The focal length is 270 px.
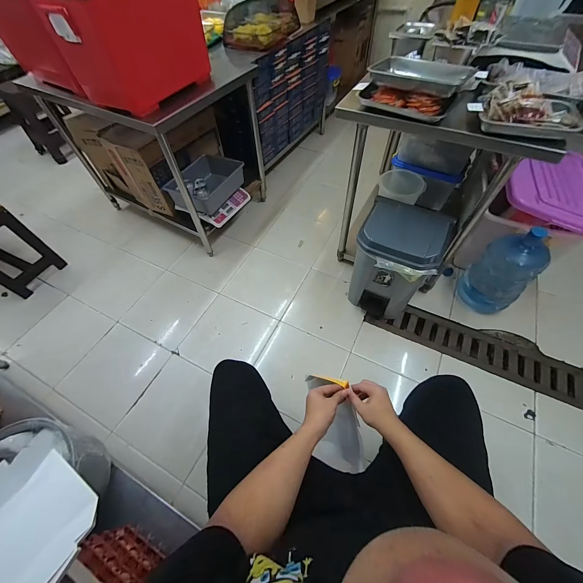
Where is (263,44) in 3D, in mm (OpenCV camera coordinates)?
(-150, -1314, 1418)

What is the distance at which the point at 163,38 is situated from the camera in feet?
3.24

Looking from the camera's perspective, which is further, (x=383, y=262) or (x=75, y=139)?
(x=75, y=139)

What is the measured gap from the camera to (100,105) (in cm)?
105.0

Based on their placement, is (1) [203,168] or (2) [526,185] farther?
(1) [203,168]

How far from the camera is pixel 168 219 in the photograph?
1.62 m

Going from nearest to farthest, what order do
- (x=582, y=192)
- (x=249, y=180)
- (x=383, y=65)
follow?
(x=383, y=65) < (x=582, y=192) < (x=249, y=180)

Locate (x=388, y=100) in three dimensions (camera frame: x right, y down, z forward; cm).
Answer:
(31.9, -62.7, 87.2)

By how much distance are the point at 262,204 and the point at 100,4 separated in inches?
46.55

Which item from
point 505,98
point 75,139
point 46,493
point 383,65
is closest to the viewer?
point 46,493

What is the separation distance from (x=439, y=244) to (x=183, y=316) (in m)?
1.26

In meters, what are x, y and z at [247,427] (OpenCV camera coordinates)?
(-0.108, 0.338, 0.659)

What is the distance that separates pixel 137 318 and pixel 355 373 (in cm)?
115.8

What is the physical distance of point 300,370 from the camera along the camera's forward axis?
1260 mm

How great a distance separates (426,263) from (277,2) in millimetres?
1879

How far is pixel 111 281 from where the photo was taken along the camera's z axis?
5.379 feet

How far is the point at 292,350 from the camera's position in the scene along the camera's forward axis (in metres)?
1.31

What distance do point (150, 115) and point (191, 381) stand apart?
1.14 m

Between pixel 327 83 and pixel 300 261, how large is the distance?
1508 millimetres

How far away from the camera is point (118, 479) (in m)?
0.88

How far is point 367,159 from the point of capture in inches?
80.46

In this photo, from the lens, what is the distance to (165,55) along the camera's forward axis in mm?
1015

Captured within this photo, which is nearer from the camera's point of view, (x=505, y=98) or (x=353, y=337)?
(x=505, y=98)
